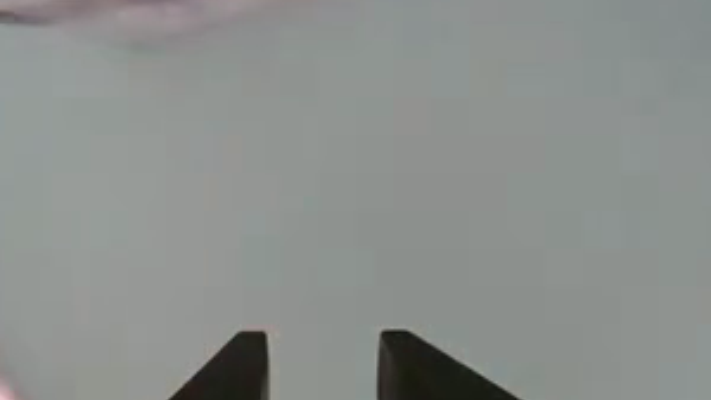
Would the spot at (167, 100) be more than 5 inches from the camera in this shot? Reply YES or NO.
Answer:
YES.
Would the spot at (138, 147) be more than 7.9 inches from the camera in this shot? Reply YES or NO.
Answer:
YES.
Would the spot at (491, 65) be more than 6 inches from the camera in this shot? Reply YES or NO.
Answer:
YES.
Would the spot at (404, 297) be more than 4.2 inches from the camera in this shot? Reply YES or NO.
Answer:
YES.
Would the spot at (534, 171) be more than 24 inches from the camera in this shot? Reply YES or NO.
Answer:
NO.
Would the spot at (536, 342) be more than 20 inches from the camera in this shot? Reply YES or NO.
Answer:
NO.
